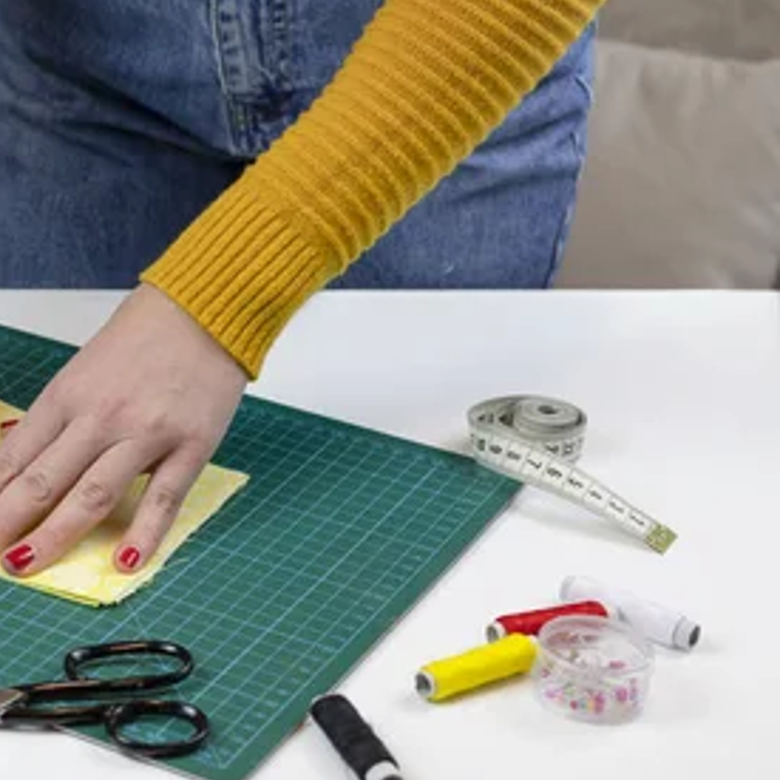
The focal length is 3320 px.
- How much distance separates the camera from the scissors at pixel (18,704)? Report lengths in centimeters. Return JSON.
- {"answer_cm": 150.9}
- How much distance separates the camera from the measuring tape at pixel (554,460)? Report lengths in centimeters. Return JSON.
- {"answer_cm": 173.1}
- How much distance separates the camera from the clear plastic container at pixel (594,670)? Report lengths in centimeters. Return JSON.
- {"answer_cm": 151.8}
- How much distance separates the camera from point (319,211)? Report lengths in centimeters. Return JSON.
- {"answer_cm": 168.7}
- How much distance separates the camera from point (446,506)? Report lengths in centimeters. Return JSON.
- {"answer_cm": 171.5}
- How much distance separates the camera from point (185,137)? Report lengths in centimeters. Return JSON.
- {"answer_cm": 197.9}
